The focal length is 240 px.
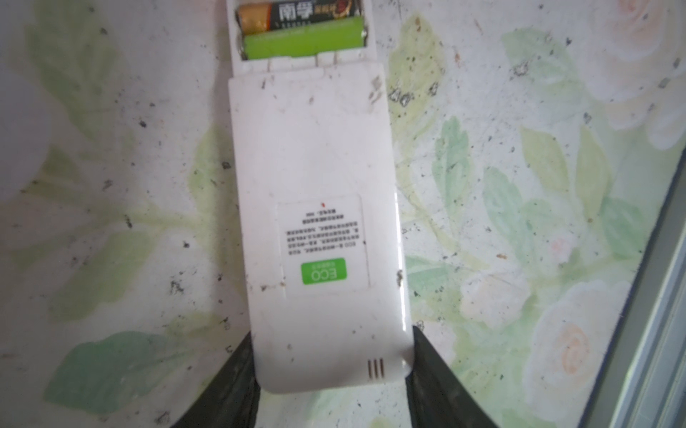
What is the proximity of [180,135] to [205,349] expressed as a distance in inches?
3.36

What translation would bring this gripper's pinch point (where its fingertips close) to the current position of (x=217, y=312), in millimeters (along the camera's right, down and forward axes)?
(-50, -8, 10)

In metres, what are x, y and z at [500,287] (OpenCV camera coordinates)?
(0.091, 0.042, 0.131)

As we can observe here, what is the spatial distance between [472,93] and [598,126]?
8.3 cm

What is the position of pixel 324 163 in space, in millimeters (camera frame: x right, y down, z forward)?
(-3, -13, 80)

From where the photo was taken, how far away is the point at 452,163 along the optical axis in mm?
120

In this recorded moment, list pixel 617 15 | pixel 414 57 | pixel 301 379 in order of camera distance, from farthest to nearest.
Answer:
1. pixel 617 15
2. pixel 414 57
3. pixel 301 379

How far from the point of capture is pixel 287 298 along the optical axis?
0.260ft

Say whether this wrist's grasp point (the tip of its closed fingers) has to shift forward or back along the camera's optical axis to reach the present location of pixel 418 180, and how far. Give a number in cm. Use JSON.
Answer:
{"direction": "forward", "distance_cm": 2.3}

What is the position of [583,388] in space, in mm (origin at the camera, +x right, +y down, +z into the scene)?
(155, 106, 149)

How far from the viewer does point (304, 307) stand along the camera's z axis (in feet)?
0.260

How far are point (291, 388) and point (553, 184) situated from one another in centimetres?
16.1

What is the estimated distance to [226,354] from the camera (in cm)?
10.6

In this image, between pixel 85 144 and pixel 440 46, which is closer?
pixel 85 144

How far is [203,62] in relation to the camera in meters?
0.096

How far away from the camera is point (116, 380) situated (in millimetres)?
99

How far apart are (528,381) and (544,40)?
17.7 centimetres

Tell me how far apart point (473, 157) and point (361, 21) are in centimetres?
8.1

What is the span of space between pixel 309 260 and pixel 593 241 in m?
0.173

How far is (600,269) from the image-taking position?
0.144 meters

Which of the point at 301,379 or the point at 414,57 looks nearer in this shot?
the point at 301,379

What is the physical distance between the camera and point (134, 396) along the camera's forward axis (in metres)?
0.101

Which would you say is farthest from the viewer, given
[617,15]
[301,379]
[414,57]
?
[617,15]

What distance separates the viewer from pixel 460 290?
0.126 meters

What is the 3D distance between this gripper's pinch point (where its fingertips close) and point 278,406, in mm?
49

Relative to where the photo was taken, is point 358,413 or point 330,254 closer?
point 330,254

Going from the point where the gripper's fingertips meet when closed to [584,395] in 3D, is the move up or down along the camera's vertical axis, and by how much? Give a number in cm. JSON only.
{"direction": "down", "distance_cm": 6.0}
